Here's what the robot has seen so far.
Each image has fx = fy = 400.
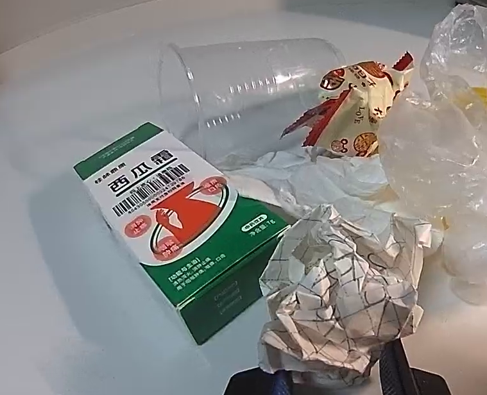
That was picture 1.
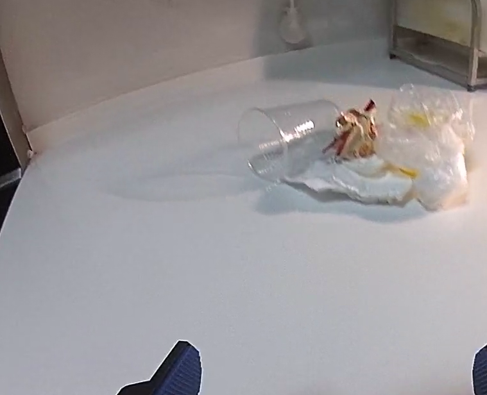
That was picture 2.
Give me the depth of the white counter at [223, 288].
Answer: 26.7 cm
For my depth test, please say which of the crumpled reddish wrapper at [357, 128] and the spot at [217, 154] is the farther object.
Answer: the spot at [217, 154]
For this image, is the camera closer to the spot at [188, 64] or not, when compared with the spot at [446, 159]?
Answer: no
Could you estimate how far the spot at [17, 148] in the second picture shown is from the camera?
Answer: 53.0 cm
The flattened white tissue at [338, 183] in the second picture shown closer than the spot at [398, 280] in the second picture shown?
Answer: no
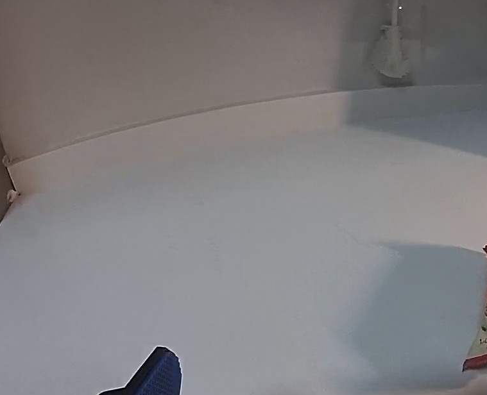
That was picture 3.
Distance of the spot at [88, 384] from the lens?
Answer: 19.4 cm
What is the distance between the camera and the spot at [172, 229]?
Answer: 31.2 cm
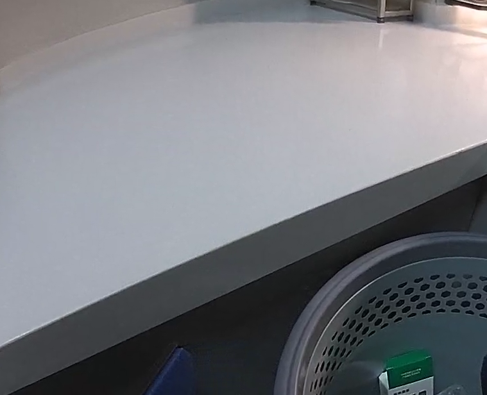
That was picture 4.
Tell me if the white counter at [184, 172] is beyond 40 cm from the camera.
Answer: no
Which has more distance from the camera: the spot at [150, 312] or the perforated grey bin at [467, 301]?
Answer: the perforated grey bin at [467, 301]
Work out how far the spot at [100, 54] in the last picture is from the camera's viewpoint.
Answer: 60.5 cm
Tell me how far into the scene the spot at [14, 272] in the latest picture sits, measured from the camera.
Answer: 21.0 cm
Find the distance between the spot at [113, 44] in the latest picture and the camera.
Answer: 64.5 cm
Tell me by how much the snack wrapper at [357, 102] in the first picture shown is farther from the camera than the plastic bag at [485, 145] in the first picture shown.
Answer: 4.1 cm
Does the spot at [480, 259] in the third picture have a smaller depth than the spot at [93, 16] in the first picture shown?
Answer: yes
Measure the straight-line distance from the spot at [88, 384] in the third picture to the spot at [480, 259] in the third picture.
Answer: 26.1 cm
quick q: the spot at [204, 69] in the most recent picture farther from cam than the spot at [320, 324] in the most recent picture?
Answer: yes
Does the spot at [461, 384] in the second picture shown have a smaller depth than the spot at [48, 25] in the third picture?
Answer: yes
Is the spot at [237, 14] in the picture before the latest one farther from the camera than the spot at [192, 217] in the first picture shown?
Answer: yes
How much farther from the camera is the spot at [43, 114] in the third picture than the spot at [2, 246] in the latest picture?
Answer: 16.9 cm
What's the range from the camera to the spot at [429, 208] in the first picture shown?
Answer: 12.9 cm
